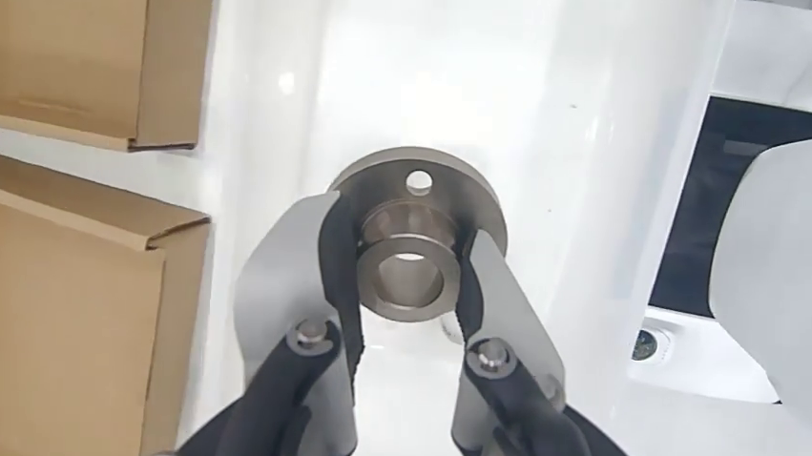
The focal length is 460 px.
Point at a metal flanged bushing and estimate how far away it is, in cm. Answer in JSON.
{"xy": [418, 201], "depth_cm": 12.4}
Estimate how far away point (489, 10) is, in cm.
26.5
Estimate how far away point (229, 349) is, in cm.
32.6
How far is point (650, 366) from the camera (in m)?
0.666
